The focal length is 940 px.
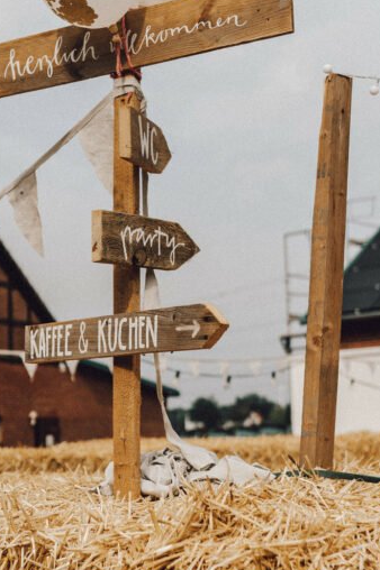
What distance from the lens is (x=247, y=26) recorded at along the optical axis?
3.65 m

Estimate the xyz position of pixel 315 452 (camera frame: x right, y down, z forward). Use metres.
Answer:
(0.49, 0.65, 3.69)

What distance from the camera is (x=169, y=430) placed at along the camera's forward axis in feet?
13.0

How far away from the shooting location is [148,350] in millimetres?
3434

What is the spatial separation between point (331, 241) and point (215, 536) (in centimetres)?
155

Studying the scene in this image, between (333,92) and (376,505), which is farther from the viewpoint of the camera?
(333,92)

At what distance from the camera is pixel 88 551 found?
263 cm

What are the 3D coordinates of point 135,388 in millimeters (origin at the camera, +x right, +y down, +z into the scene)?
(-210, 400, 3624)

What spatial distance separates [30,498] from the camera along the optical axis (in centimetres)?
342

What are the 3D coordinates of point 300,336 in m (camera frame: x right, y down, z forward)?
(3.18, 1.47, 27.34)

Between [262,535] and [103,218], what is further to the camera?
[103,218]

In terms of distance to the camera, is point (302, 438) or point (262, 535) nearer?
point (262, 535)

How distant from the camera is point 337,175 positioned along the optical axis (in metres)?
3.87

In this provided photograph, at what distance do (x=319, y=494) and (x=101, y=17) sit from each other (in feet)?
6.67

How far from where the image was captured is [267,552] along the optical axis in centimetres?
238

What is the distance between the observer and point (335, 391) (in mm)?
3843

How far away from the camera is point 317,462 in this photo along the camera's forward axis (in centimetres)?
370

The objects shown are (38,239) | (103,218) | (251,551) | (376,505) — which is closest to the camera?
(251,551)

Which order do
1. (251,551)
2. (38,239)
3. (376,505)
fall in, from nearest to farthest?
1. (251,551)
2. (376,505)
3. (38,239)

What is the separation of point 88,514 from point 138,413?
0.82 m

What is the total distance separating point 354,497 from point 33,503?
1080 mm

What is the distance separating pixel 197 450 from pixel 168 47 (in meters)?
1.68

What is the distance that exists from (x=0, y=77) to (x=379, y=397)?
21283 millimetres
